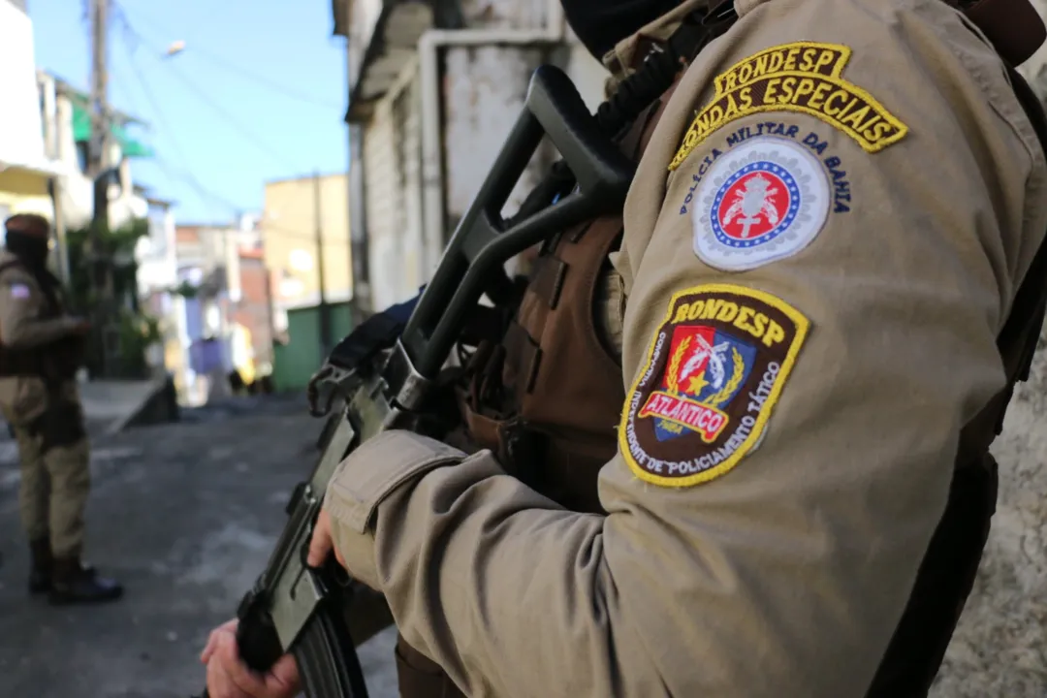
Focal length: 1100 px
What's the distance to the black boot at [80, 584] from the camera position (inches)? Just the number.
172.8
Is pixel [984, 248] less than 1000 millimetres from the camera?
no
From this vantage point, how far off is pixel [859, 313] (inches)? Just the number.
94.4
